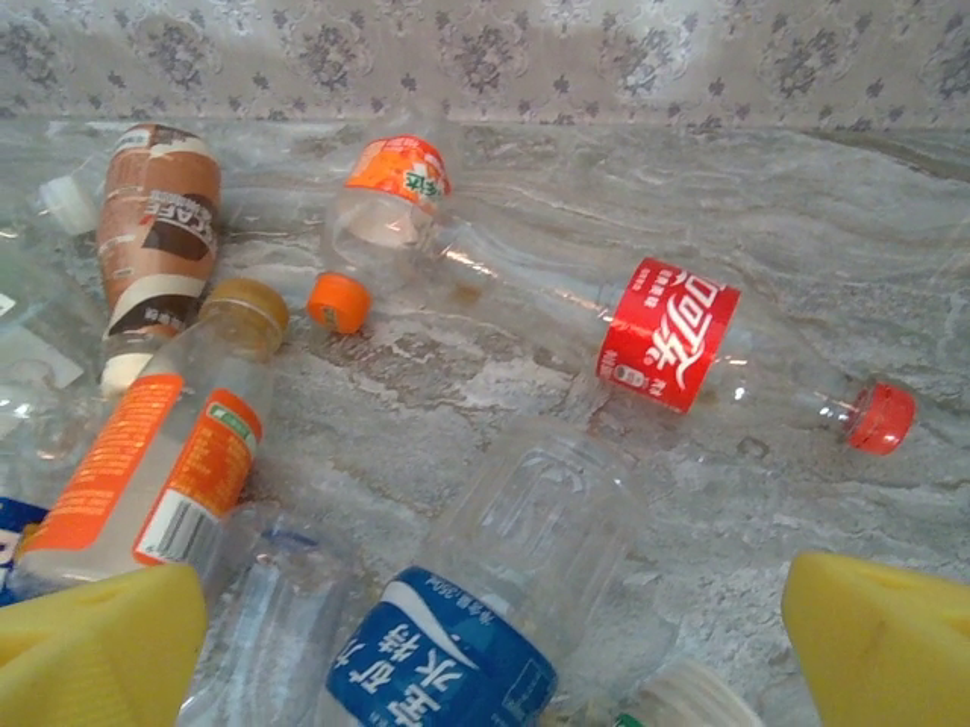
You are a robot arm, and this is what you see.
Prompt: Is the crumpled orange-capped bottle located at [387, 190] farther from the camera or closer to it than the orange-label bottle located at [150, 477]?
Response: farther

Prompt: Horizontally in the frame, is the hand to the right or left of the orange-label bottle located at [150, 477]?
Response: right

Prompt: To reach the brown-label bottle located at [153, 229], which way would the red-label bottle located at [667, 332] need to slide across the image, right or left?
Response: left

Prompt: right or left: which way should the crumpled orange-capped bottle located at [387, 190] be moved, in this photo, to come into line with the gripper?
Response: right

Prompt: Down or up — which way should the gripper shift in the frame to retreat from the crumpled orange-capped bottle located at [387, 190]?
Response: down

